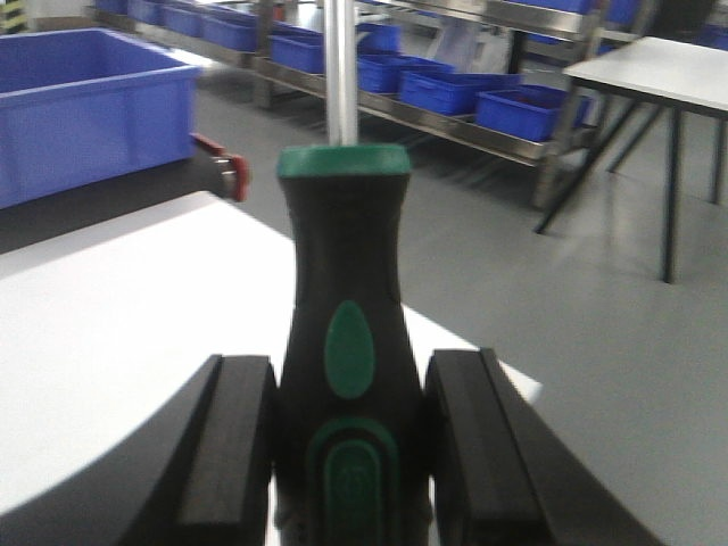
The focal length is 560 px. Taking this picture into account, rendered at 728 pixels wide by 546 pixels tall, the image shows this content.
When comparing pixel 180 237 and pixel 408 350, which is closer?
pixel 408 350

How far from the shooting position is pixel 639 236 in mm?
2572

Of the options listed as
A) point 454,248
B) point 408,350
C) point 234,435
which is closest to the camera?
point 234,435

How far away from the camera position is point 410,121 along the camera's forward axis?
9.350 feet

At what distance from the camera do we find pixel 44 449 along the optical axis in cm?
54.8

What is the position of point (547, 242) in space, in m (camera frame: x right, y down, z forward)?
(0.848, -0.025, 2.454)

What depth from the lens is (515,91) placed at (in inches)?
113.16

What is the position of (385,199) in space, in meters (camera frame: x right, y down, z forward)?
(0.006, -0.009, 0.100)

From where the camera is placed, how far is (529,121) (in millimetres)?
2470

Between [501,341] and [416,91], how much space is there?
1.465 m

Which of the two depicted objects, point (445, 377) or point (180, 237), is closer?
point (445, 377)

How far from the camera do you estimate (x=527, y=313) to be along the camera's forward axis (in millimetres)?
1997

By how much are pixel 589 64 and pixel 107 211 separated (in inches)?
79.24

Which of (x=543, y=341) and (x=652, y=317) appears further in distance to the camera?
(x=652, y=317)

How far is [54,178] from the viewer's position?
0.884 m

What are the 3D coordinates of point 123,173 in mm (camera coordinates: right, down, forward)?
(-394, -130, 972)

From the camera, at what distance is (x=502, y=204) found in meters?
2.759

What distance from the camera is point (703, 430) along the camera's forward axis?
1.587m

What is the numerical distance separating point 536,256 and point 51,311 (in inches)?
78.38

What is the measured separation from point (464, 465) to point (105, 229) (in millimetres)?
916

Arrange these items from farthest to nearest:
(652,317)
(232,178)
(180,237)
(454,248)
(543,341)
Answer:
(454,248)
(652,317)
(543,341)
(232,178)
(180,237)

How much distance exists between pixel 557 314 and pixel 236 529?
2.079 metres

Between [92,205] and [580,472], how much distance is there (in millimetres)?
960
